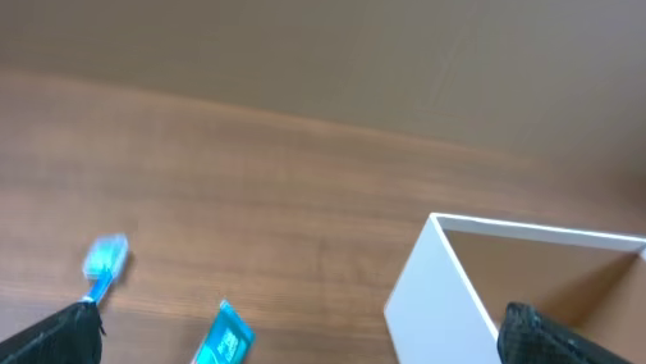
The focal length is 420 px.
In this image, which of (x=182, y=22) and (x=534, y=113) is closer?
(x=182, y=22)

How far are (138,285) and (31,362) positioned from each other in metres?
0.247

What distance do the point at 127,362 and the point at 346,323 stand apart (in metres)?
0.153

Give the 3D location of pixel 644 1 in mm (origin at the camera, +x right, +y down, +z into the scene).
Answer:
(436, -245, 577)

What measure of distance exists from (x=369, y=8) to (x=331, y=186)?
0.803 ft

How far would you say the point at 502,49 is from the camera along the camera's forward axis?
593 millimetres

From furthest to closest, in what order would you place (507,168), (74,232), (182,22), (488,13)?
(507,168)
(488,13)
(182,22)
(74,232)

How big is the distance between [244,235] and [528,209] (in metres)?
0.378

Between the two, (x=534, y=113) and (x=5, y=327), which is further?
(x=534, y=113)

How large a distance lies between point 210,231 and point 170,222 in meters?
0.036

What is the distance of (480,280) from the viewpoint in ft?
1.078

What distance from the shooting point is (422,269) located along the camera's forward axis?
0.283 m

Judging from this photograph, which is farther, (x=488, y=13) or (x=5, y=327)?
(x=488, y=13)

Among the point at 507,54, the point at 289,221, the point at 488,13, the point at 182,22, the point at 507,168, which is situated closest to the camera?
the point at 289,221

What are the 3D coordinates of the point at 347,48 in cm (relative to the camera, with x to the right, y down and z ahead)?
(3.3, -18.2, 56.6)

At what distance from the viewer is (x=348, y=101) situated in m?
0.612

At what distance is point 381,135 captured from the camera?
25.01 inches

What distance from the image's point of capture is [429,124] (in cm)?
64.8

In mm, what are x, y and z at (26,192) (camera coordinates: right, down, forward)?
(-258, 10, 347)

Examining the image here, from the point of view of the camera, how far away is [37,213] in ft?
1.083

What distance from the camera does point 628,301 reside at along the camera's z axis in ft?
1.108

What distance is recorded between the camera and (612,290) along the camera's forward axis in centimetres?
35.2

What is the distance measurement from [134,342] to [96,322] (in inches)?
7.60
